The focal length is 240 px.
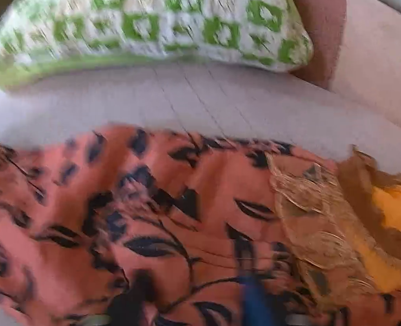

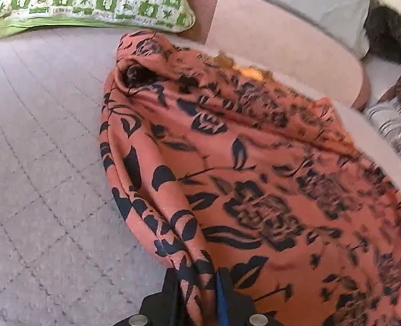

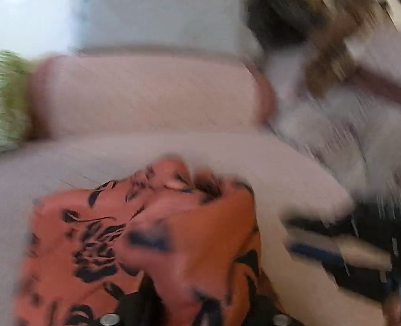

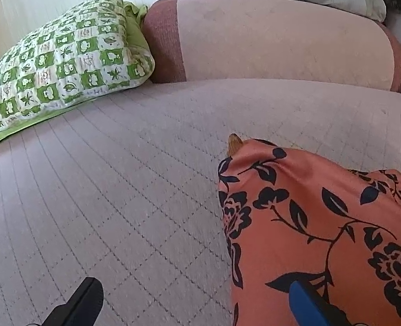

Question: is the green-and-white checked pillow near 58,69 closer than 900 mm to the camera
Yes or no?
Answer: yes

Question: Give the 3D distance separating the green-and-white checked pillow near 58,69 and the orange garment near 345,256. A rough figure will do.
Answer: About 539 mm, straight-line.

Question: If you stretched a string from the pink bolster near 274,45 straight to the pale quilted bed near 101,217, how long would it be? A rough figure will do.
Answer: Looks like 549 mm.

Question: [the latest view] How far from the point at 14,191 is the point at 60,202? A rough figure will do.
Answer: About 119 mm.

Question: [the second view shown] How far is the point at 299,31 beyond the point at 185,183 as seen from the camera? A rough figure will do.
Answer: It's 515 mm deeper.

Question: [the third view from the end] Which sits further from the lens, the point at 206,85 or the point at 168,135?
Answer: The farther one is the point at 206,85.

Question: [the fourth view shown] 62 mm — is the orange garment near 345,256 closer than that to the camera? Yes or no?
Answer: no

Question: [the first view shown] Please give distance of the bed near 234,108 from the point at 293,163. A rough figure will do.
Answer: It's about 108 mm.

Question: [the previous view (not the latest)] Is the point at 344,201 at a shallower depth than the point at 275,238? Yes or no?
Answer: no

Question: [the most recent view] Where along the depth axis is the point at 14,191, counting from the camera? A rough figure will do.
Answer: Maybe 301 mm.

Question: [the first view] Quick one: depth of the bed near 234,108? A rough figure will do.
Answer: It's roughly 270 mm from the lens.

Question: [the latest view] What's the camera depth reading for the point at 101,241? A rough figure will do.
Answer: Its depth is about 224 mm.

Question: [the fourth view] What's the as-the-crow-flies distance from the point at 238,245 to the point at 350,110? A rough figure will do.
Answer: Around 420 mm.

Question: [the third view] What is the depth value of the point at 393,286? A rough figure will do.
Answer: The depth is 141 mm.

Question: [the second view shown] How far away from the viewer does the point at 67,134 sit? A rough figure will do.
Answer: Estimated at 185 mm.

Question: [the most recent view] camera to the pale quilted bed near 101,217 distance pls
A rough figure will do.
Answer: The depth is 249 mm.

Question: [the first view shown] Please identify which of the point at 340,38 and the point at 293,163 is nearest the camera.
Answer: The point at 293,163 is nearer the lens.

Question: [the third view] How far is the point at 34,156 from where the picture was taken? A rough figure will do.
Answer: 473 mm.

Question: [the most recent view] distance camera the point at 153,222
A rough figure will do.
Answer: Close to 240 mm.

